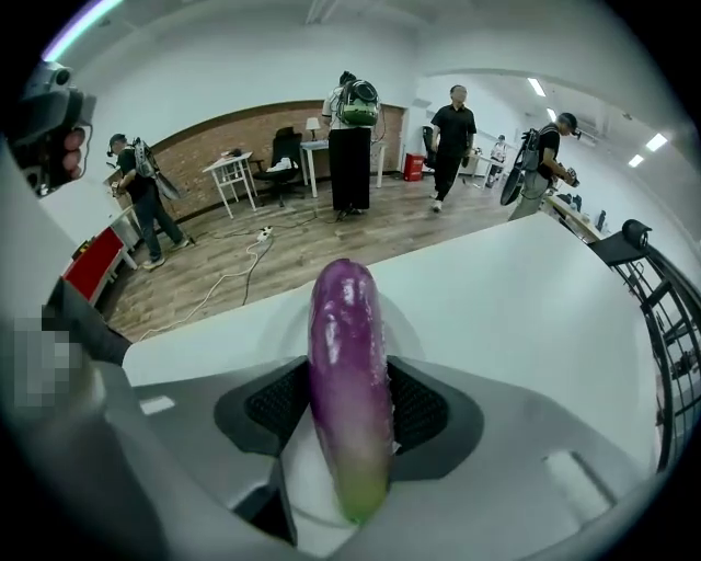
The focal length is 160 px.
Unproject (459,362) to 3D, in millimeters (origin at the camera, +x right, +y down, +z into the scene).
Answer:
(91, 71, 115)

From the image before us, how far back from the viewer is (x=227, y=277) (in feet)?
4.192

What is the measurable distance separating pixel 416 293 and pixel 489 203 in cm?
357.5

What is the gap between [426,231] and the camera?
1678 millimetres

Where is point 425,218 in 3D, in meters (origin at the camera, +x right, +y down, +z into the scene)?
(0.920, -0.727, 1.870)

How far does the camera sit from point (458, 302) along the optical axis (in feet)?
0.505

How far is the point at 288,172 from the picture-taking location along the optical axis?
179.8 cm

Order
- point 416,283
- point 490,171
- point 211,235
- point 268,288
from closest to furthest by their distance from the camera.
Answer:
point 416,283 < point 268,288 < point 211,235 < point 490,171

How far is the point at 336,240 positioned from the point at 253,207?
148.0cm

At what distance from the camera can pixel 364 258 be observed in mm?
1416

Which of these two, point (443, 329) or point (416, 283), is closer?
point (443, 329)

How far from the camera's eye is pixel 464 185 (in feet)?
9.443

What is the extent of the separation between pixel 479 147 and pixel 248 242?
4925 millimetres

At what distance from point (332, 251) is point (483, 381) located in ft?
4.730

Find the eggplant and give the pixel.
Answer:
(348, 374)

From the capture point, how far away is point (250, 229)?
1768 millimetres

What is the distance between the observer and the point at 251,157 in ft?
6.612

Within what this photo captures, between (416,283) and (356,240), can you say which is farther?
(356,240)
